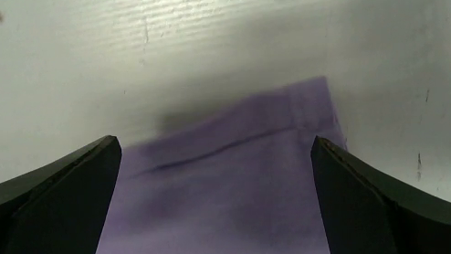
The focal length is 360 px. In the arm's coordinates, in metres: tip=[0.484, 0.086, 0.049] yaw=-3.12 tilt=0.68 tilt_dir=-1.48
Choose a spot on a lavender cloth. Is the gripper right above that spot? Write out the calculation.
Lavender cloth: pixel (215, 236)
Spot straight below the gripper: (221, 124)
Error right in the picture ≈ -0.003 m
Error up in the picture ≈ -0.065 m
Picture right, in the arm's axes = (cos(yaw), sin(yaw)) = (cos(-3.12), sin(-3.12)) = (-1.000, -0.022)
Picture up, in the arm's axes = (-sin(yaw), cos(yaw)) = (0.022, -1.000)
Move = error right * picture right + error up * picture up = -0.003 * (-1.000, -0.022) + (-0.065) * (0.022, -1.000) = (0.002, 0.065) m
New position = tip + move = (0.484, 0.086) + (0.002, 0.065) = (0.486, 0.151) m
Distance to move = sqrt(0.002^2 + 0.065^2) = 0.065 m
Lined up (within 0.02 m)? 0.065 >= 0.02, so no
